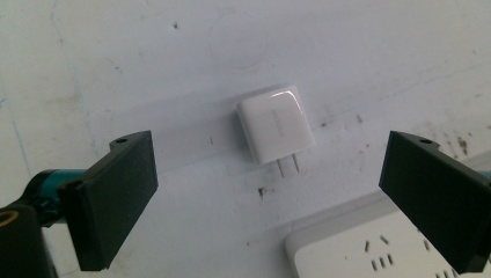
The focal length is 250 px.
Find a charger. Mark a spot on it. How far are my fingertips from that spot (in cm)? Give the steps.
Where the fingertips would meet: pixel (267, 155), depth ~ 11.4 cm
Charger: pixel (276, 125), depth ~ 17.7 cm
Ahead = object depth - fingertip depth = 17.7 - 11.4 = 6.3 cm
Right of the fingertips ~ 1.2 cm
Down from the fingertips ~ -1.7 cm
Total distance = sqrt(ahead**2 + right**2 + down**2) = sqrt(6.3**2 + 1.2**2 + (-1.7)**2) = 6.6 cm
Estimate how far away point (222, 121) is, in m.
0.20
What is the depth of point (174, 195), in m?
0.20
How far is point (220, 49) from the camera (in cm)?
20.7
